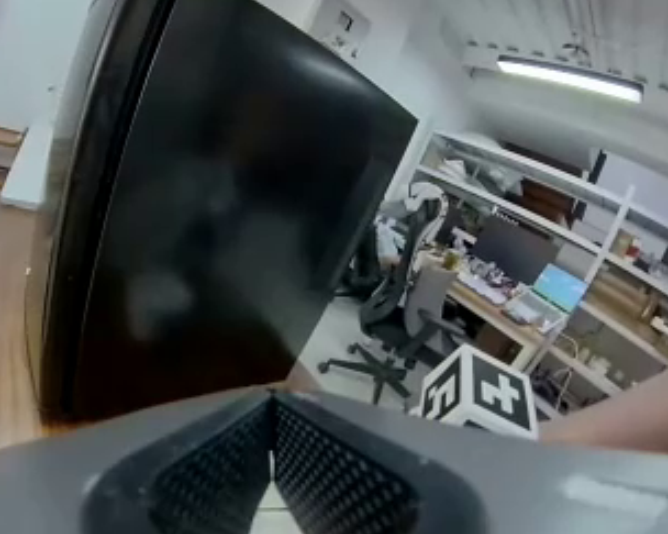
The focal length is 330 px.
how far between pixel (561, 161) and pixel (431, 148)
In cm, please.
210.9 cm
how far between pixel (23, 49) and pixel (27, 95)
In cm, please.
23.8 cm
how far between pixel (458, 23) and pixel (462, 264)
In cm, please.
241.6 cm
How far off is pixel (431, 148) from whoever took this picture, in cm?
355.3 cm
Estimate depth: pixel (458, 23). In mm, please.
2832 mm
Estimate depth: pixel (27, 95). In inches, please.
41.8 in
